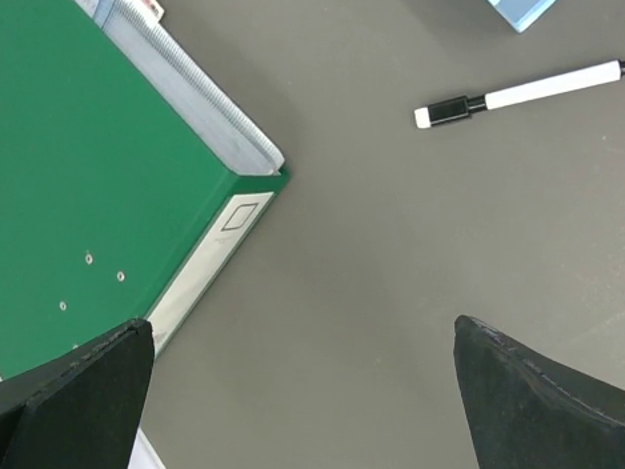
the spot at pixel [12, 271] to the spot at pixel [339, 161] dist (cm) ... 28.6
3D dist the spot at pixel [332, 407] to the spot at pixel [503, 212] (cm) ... 18.7
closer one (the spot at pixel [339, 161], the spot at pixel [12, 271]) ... spot at pixel [339, 161]
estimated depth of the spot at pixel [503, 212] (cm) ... 31.7
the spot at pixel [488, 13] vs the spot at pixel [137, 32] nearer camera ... spot at pixel [488, 13]
